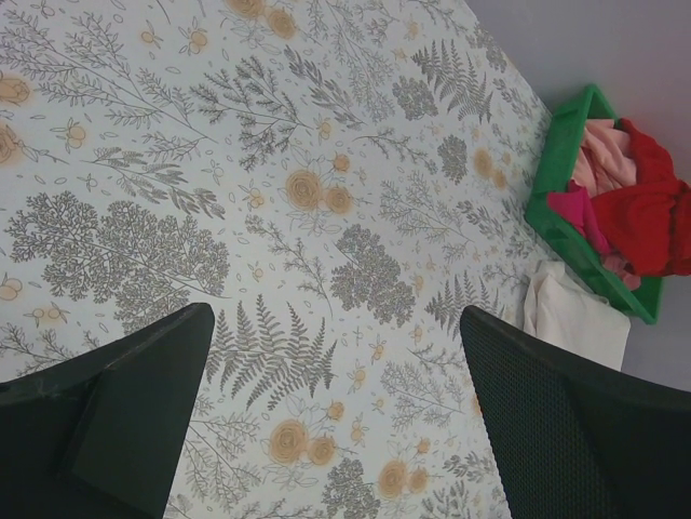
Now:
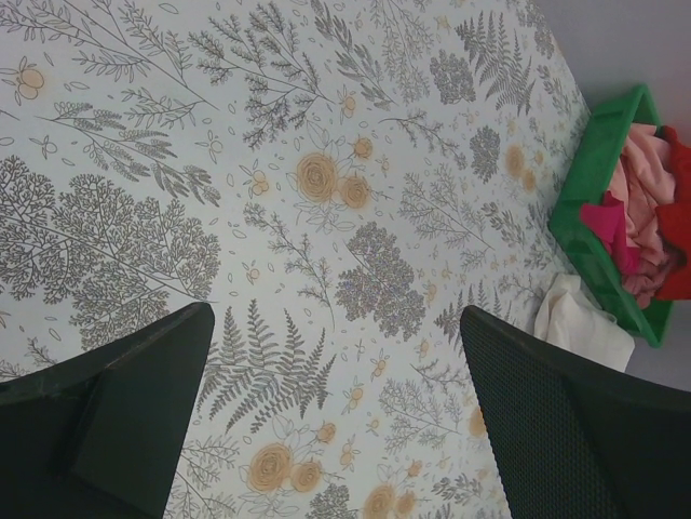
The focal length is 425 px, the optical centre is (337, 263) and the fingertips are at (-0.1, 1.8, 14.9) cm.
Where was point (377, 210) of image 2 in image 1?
[359, 214]
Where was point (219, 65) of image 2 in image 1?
[215, 108]
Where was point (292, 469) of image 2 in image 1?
[307, 444]
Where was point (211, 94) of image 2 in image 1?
[210, 131]
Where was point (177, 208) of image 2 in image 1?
[191, 222]
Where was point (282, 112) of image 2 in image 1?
[269, 140]
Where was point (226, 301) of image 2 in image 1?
[237, 296]
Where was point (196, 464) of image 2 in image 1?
[224, 437]
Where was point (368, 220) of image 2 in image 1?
[353, 222]
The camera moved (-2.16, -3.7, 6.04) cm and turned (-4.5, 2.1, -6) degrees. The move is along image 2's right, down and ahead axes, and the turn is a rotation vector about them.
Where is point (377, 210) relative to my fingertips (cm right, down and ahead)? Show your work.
Match in image 1: (359, 214)
Lens distortion: small
Corrected for the turn = (359, 214) rotated by (4.5, -2.1, 6) degrees = (350, 182)
Shift in y = 182 - 210 = -28 px
Pixels from centre = 182 - 263 = -81 px
Depth = (focal length · move down - pixels from centre · move ahead) / shift = (425 · (-3.7) - (-81) · 6.04) / (-28) = (-1572.5 - (-489.24)) / (-28) = -1083.26 / (-28) = 38.7 cm
Right of the camera = (x - centre x) · depth / focal length = (377 - 337) · 38.7 / 425 = 3.6 cm
Down from the camera = (y - centre y) · depth / focal length = (210 - 263) · 38.7 / 425 = -4.8 cm
Offset = (right, down, depth) - fingertips = (3.6, -4.8, 38.7) - (-0.1, 1.8, 14.9) = (3.7, -6.6, 23.8) cm
Would the fingertips close on that exact spot? no
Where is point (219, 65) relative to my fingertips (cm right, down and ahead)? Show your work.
Match in image 1: (215, 108)
Lens distortion: small
Corrected for the turn = (215, 108) rotated by (4.5, -2.1, 6) degrees = (213, 54)
Shift in y = 54 - 65 = -11 px
Pixels from centre = 54 - 263 = -209 px
Depth = (focal length · move down - pixels from centre · move ahead) / shift = (425 · (-3.7) - (-209) · 6.04) / (-11) = (-1572.5 - (-1262.36)) / (-11) = -310.14 / (-11) = 28.2 cm
Right of the camera ≈ -7.9 cm
Down from the camera ≈ -13.3 cm
Offset = (right, down, depth) - fingertips = (-7.9, -13.3, 28.2) - (-0.1, 1.8, 14.9) = (-7.8, -15.1, 13.3) cm
Would the fingertips close on that exact spot? no
